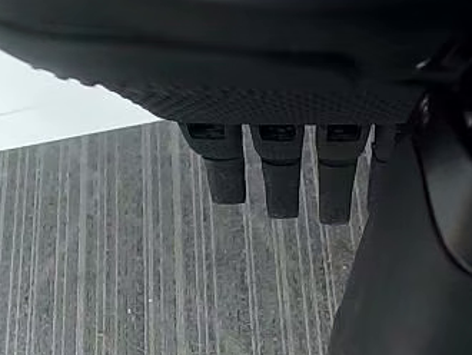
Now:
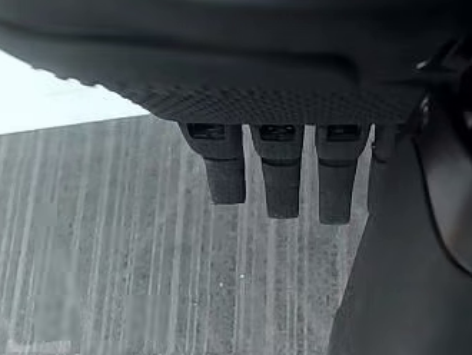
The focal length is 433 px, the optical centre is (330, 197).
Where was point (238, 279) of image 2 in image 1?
[146, 304]
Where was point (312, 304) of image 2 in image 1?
[223, 321]
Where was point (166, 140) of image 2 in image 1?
[64, 168]
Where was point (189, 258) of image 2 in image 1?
[94, 287]
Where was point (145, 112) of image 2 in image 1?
[40, 140]
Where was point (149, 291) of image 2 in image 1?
[53, 325]
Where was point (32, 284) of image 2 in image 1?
out of view
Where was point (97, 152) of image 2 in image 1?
out of view
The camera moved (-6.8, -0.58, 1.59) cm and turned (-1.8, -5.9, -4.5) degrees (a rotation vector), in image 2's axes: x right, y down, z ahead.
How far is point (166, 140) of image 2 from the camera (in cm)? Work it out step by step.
In image 1: (64, 168)
Lens distortion: small
Corrected for the turn = (64, 168) rotated by (1.8, 5.9, 4.5) degrees = (125, 138)
Disparity in x = 125 - 166 = -41 px
Pixels from centre = 125 - 330 = -205 px
Depth = (focal length * move right - pixels from centre * move ahead) / disparity = (433 * (-6.8) - (-205) * 1.59) / (-41) = (-2944.4 - (-325.95)) / (-41) = -2618.45 / (-41) = 63.9 cm
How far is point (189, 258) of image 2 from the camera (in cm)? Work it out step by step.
In image 1: (94, 287)
Lens distortion: small
Corrected for the turn = (94, 287) rotated by (1.8, 5.9, 4.5) degrees = (145, 253)
Disparity in x = 145 - 189 = -44 px
Pixels from centre = 145 - 330 = -185 px
Depth = (focal length * move right - pixels from centre * move ahead) / disparity = (433 * (-6.8) - (-185) * 1.59) / (-44) = (-2944.4 - (-294.15)) / (-44) = -2650.25 / (-44) = 60.2 cm
